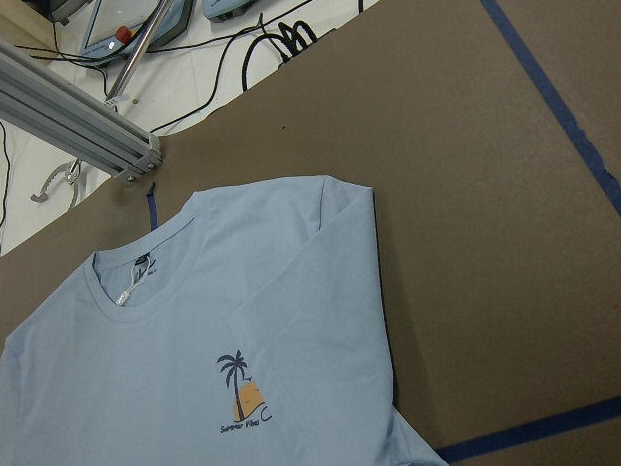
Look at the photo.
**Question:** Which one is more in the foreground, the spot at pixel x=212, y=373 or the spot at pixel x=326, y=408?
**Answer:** spot at pixel x=326, y=408

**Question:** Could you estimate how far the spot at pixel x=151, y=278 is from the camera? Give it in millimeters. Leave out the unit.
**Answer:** 496

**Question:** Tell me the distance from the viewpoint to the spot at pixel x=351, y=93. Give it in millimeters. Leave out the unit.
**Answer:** 443

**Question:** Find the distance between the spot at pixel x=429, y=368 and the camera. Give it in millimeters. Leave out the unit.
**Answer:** 321

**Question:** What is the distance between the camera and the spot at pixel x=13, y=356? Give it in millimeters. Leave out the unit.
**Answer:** 578

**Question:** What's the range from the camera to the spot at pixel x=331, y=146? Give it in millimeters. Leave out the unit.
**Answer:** 433

